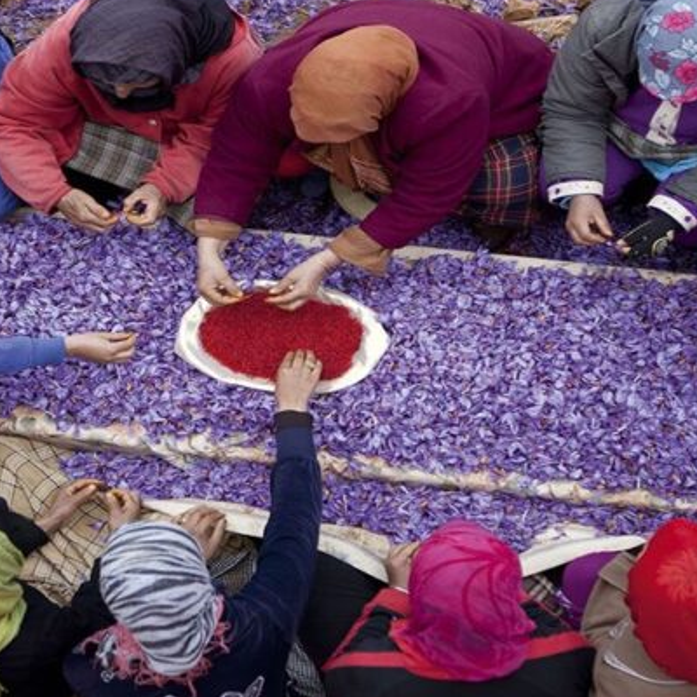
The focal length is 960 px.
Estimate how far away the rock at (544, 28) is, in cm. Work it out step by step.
Endpoints: (512, 22), (577, 15)
Real size ≈ 25.5 cm
Size in pixels = √((577 - 512)² + (22 - 15)²) = 65 px
Distance from the camera = focal length · real size / size in pixels = 960 · 25.5 / 65 = 376.6 cm
